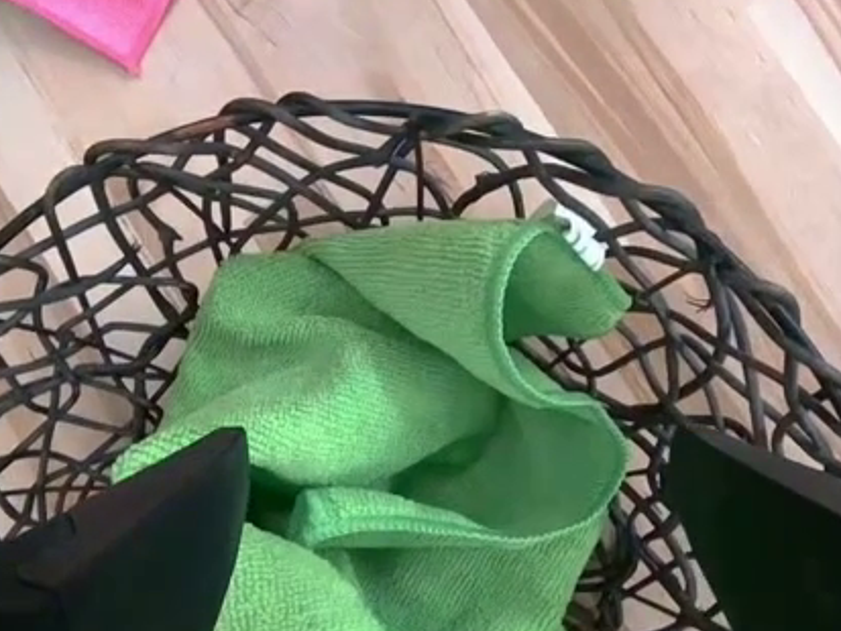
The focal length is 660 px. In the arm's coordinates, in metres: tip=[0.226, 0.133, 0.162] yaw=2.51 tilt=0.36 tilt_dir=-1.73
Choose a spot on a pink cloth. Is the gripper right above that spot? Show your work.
Pink cloth: pixel (104, 7)
Going straight down, the gripper lands at: (503, 368)
Gap right in the image ≈ -0.176 m
Gap up in the image ≈ 0.160 m
Image right, in the arm's axes = (cos(yaw), sin(yaw)) = (cos(2.51), sin(2.51)) = (-0.807, 0.590)
Image up, in the arm's axes = (-sin(yaw), cos(yaw)) = (-0.590, -0.807)
Move = gap right × image right + gap up × image up = -0.176 × (-0.807, 0.590) + 0.160 × (-0.590, -0.807) = (0.048, -0.233) m
Target = tip + move = (0.226, 0.133) + (0.048, -0.233) = (0.274, -0.100) m
Length of the move = √(0.048² + (-0.233)²) = 0.238 m
Lined up (within 0.02 m)? 0.238 ≥ 0.02, so no
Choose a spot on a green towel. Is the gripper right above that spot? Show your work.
Green towel: pixel (440, 465)
Going straight down, the gripper lands at: (503, 368)
Gap right in the image ≈ -0.021 m
Gap up in the image ≈ -0.031 m
Image right, in the arm's axes = (cos(yaw), sin(yaw)) = (cos(2.51), sin(2.51)) = (-0.807, 0.590)
Image up, in the arm's axes = (-sin(yaw), cos(yaw)) = (-0.590, -0.807)
Move = gap right × image right + gap up × image up = -0.021 × (-0.807, 0.590) + (-0.031) × (-0.590, -0.807) = (0.035, 0.013) m
Target = tip + move = (0.226, 0.133) + (0.035, 0.013) = (0.261, 0.146) m
Length of the move = √(0.035² + 0.013²) = 0.037 m
Lined up (within 0.02 m)? 0.037 ≥ 0.02, so no
